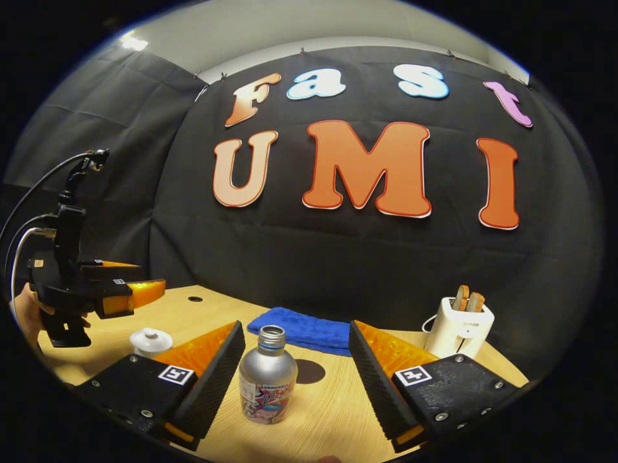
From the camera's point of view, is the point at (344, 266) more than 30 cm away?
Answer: yes
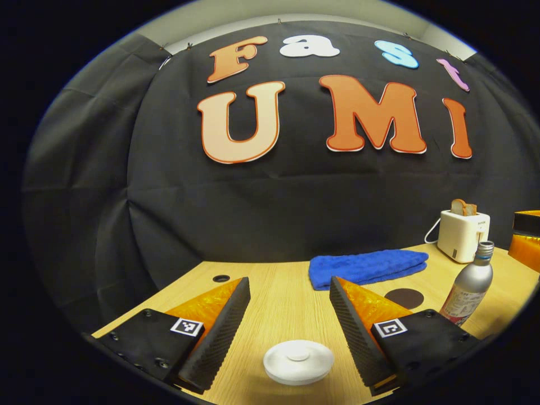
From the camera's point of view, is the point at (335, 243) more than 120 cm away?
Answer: no
